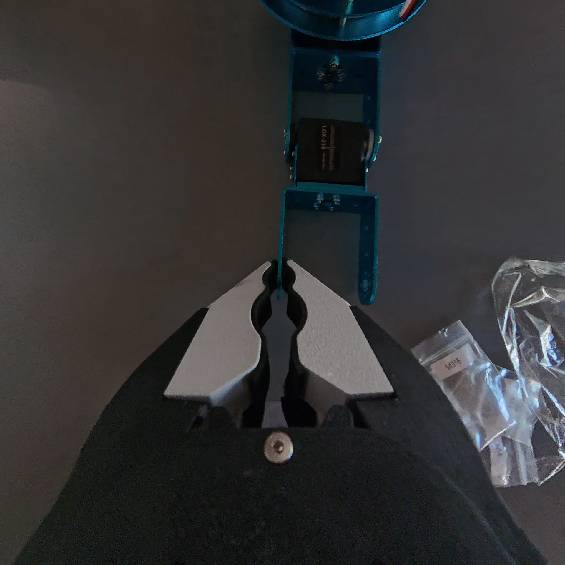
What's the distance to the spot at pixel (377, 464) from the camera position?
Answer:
From the viewpoint of this photo, the spot at pixel (377, 464) is 0.047 meters away.
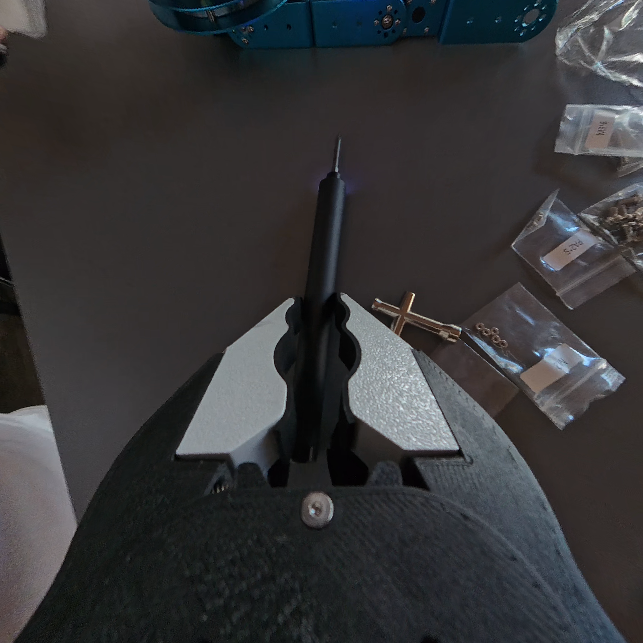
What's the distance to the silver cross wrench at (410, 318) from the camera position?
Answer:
From the viewpoint of this photo, the silver cross wrench at (410, 318) is 0.140 meters away.
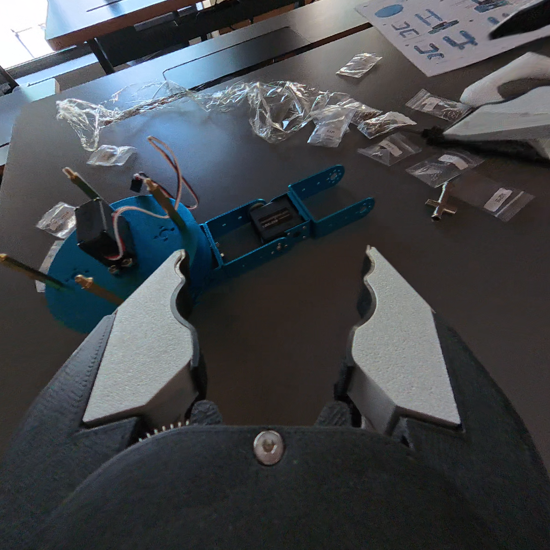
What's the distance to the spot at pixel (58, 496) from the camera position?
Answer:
From the viewpoint of this photo, the spot at pixel (58, 496) is 0.049 meters away.
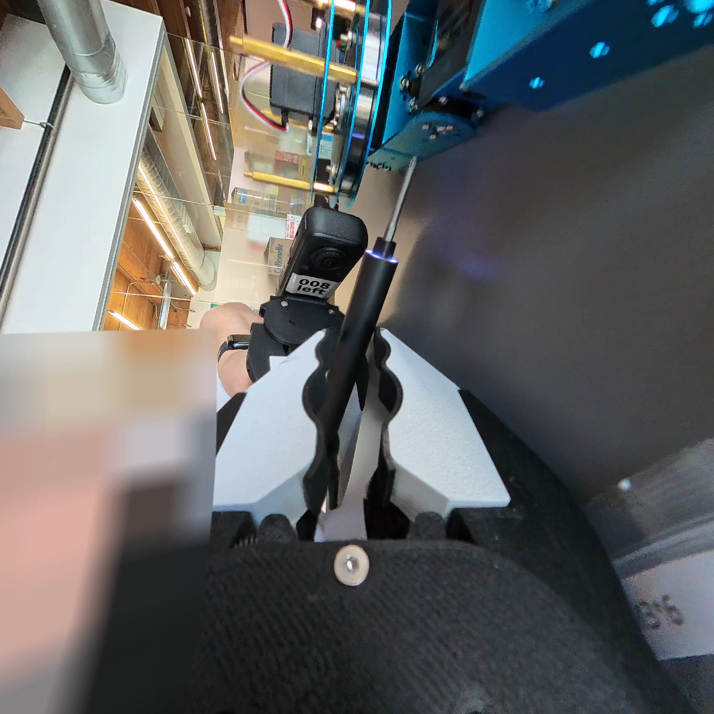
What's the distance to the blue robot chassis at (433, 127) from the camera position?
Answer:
From the viewpoint of this photo, the blue robot chassis at (433, 127) is 0.120 meters away.
